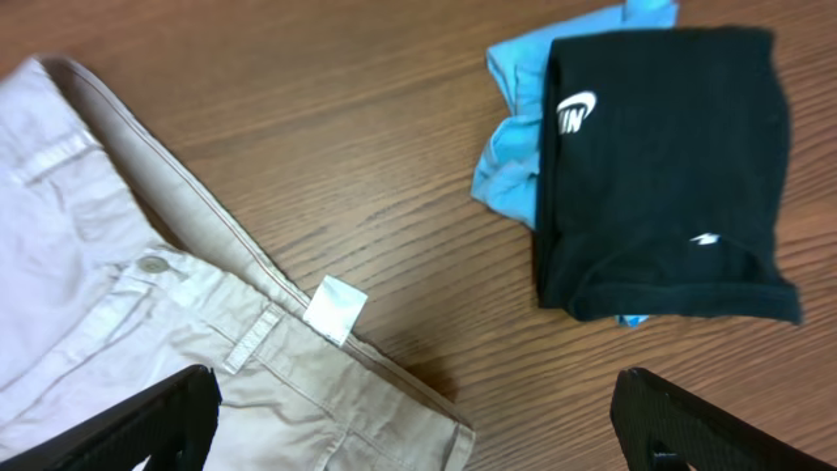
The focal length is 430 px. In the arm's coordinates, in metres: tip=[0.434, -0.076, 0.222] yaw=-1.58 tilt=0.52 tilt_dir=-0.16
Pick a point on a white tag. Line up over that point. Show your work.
White tag: at (335, 306)
Spot straight below the gripper: (390, 303)
Error right in the picture ~ -0.041 m
Error up in the picture ~ -0.002 m
Picture right, in the arm's axes = (cos(yaw), sin(yaw)) = (cos(-1.58), sin(-1.58)) = (-0.009, -1.000)
Picture up, in the arm's axes = (-sin(yaw), cos(yaw)) = (1.000, -0.009)
Move = error right * picture right + error up * picture up = -0.041 * (-0.009, -1.000) + (-0.002) * (1.000, -0.009) = (-0.002, 0.041) m
New position = tip + move = (0.434, -0.076) + (-0.002, 0.041) = (0.432, -0.035) m
Distance to move = sqrt((-0.002)**2 + 0.041**2) = 0.041 m
Already lined up (within 0.02 m)? 0.041 >= 0.02, so no
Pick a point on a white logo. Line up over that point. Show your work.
White logo: at (577, 106)
Spot straight below the gripper: (390, 303)
Error right in the picture ~ 0.116 m
Error up in the picture ~ 0.129 m
Picture right, in the arm's axes = (cos(yaw), sin(yaw)) = (cos(-1.58), sin(-1.58)) = (-0.009, -1.000)
Picture up, in the arm's axes = (-sin(yaw), cos(yaw)) = (1.000, -0.009)
Move = error right * picture right + error up * picture up = 0.116 * (-0.009, -1.000) + 0.129 * (1.000, -0.009) = (0.128, -0.117) m
New position = tip + move = (0.434, -0.076) + (0.128, -0.117) = (0.562, -0.193) m
Distance to move = sqrt(0.128**2 + (-0.117)**2) = 0.173 m
Already lined up (within 0.02 m)? 0.173 >= 0.02, so no
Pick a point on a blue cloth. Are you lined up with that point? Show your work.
Blue cloth: at (504, 187)
Spot straight below the gripper: (390, 303)
Error right in the picture ~ 0.083 m
Error up in the picture ~ 0.086 m
Picture right, in the arm's axes = (cos(yaw), sin(yaw)) = (cos(-1.58), sin(-1.58)) = (-0.009, -1.000)
Picture up, in the arm's axes = (-sin(yaw), cos(yaw)) = (1.000, -0.009)
Move = error right * picture right + error up * picture up = 0.083 * (-0.009, -1.000) + 0.086 * (1.000, -0.009) = (0.085, -0.084) m
New position = tip + move = (0.434, -0.076) + (0.085, -0.084) = (0.519, -0.160) m
Distance to move = sqrt(0.085**2 + (-0.084)**2) = 0.120 m
Lined up (within 0.02 m)? 0.120 >= 0.02, so no
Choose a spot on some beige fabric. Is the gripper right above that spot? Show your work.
Beige fabric: at (123, 308)
Spot straight below the gripper: (390, 303)
Error right in the picture ~ -0.197 m
Error up in the picture ~ -0.004 m
Picture right, in the arm's axes = (cos(yaw), sin(yaw)) = (cos(-1.58), sin(-1.58)) = (-0.009, -1.000)
Picture up, in the arm's axes = (-sin(yaw), cos(yaw)) = (1.000, -0.009)
Move = error right * picture right + error up * picture up = -0.197 * (-0.009, -1.000) + (-0.004) * (1.000, -0.009) = (-0.002, 0.197) m
New position = tip + move = (0.434, -0.076) + (-0.002, 0.197) = (0.432, 0.121) m
Distance to move = sqrt((-0.002)**2 + 0.197**2) = 0.197 m
Lined up (within 0.02 m)? 0.197 >= 0.02, so no
